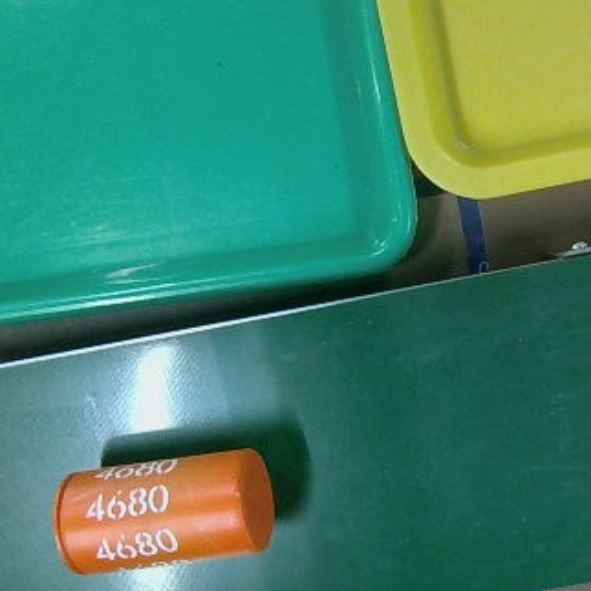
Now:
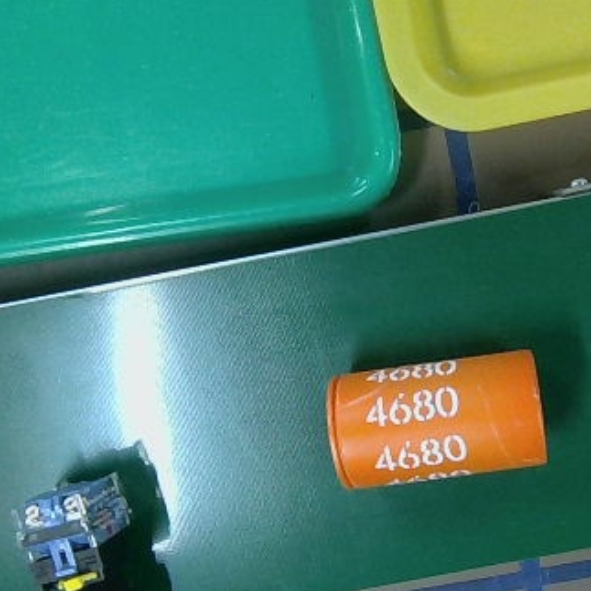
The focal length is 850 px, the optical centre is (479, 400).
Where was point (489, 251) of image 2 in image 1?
[497, 308]
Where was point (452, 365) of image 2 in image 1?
moved
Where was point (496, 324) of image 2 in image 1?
[504, 375]
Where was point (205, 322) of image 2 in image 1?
[238, 372]
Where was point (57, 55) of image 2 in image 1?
[105, 129]
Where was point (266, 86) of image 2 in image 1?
[294, 157]
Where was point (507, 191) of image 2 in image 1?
[514, 251]
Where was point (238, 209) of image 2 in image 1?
[268, 268]
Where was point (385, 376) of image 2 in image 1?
moved
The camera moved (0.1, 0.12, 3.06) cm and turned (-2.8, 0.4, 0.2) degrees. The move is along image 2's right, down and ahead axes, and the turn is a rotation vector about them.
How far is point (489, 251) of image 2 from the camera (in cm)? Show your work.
In image 1: (497, 308)
Lens distortion: small
Without the rotation = (497, 308) rotated by (2.8, -0.4, -0.2) degrees = (491, 266)
Parallax in y = 266 - 251 = 15 px
Pixels from centre = 266 - 400 = -134 px
Depth = (focal length * move down - pixels from centre * move ahead) / parallax = (850 * 0.12 - (-134) * 3.06) / 15 = (102 - (-410.04)) / 15 = 512.04 / 15 = 34.1 cm
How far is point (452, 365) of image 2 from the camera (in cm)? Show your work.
In image 1: it moved, so can't triangulate
Estimated depth ~ 32.7 cm
